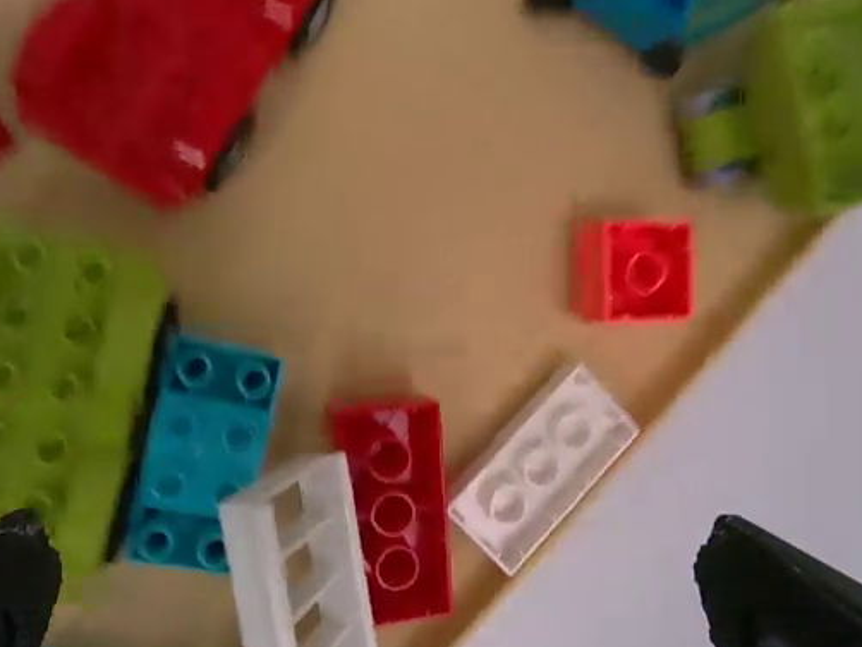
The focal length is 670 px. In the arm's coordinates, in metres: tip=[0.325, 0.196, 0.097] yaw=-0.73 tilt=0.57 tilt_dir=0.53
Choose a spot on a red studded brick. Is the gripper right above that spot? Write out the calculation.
Red studded brick: pixel (394, 510)
Going straight down, the gripper lands at: (311, 462)
Gap right in the picture ≈ 0.025 m
Gap up in the picture ≈ -0.016 m
Picture right, in the arm's axes = (cos(yaw), sin(yaw)) = (cos(-0.73), sin(-0.73)) = (0.745, -0.667)
Picture up, in the arm's axes = (-sin(yaw), cos(yaw)) = (0.667, 0.745)
Move = gap right × picture right + gap up × picture up = 0.025 × (0.745, -0.667) + (-0.016) × (0.667, 0.745) = (0.008, -0.029) m
Goal = tip + move = (0.325, 0.196) + (0.008, -0.029) = (0.333, 0.167) m
Distance to move = √(0.008² + (-0.029)²) = 0.030 m
Lined up (within 0.02 m)? 0.030 ≥ 0.02, so no
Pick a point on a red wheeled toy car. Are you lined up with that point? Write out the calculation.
Red wheeled toy car: pixel (177, 30)
Going straight down, the gripper lands at: (311, 462)
Gap right in the picture ≈ -0.037 m
Gap up in the picture ≈ 0.118 m
Picture right, in the arm's axes = (cos(yaw), sin(yaw)) = (cos(-0.73), sin(-0.73)) = (0.745, -0.667)
Picture up, in the arm's axes = (-sin(yaw), cos(yaw)) = (0.667, 0.745)
Move = gap right × picture right + gap up × picture up = -0.037 × (0.745, -0.667) + 0.118 × (0.667, 0.745) = (0.051, 0.113) m
Goal = tip + move = (0.325, 0.196) + (0.051, 0.113) = (0.376, 0.309) m
Distance to move = √(0.051² + 0.113²) = 0.124 m
Lined up (within 0.02 m)? 0.124 ≥ 0.02, so no
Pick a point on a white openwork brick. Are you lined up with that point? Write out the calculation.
White openwork brick: pixel (311, 586)
Going straight down, the gripper lands at: (311, 462)
Gap right in the picture ≈ -0.001 m
Gap up in the picture ≈ -0.032 m
Picture right, in the arm's axes = (cos(yaw), sin(yaw)) = (cos(-0.73), sin(-0.73)) = (0.745, -0.667)
Picture up, in the arm's axes = (-sin(yaw), cos(yaw)) = (0.667, 0.745)
Move = gap right × picture right + gap up × picture up = -0.001 × (0.745, -0.667) + (-0.032) × (0.667, 0.745) = (-0.022, -0.023) m
Goal = tip + move = (0.325, 0.196) + (-0.022, -0.023) = (0.303, 0.173) m
Distance to move = √((-0.022)² + (-0.023)²) = 0.032 m
Lined up (within 0.02 m)? 0.032 ≥ 0.02, so no
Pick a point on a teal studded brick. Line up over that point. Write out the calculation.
Teal studded brick: pixel (201, 447)
Going straight down, the gripper lands at: (311, 462)
Gap right in the picture ≈ -0.030 m
Gap up in the picture ≈ 0.004 m
Picture right, in the arm's axes = (cos(yaw), sin(yaw)) = (cos(-0.73), sin(-0.73)) = (0.745, -0.667)
Picture up, in the arm's axes = (-sin(yaw), cos(yaw)) = (0.667, 0.745)
Move = gap right × picture right + gap up × picture up = -0.030 × (0.745, -0.667) + 0.004 × (0.667, 0.745) = (-0.020, 0.023) m
Goal = tip + move = (0.325, 0.196) + (-0.020, 0.023) = (0.305, 0.219) m
Distance to move = √((-0.020)² + 0.023²) = 0.030 m
Lined up before the move (within 0.02 m)? 0.030 ≥ 0.02, so no
